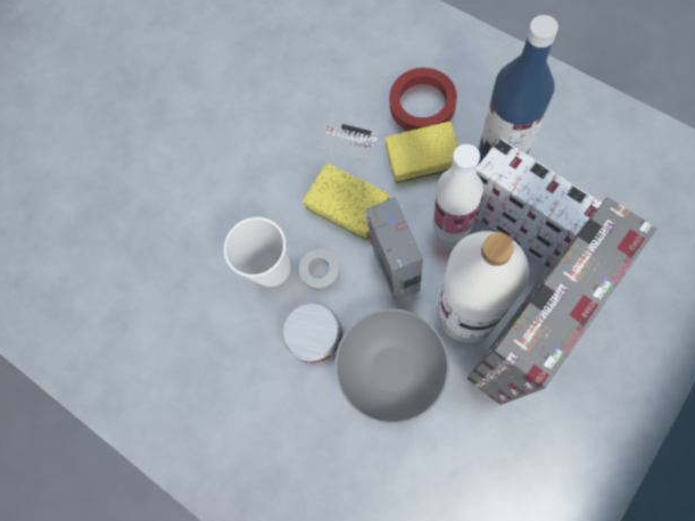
the sponge @ (x=421, y=151) depth (from camera) ... 921 mm
camera distance difference point (x=592, y=49) vs the bottle @ (x=480, y=284) ... 1423 mm
depth at point (x=391, y=51) ... 1013 mm
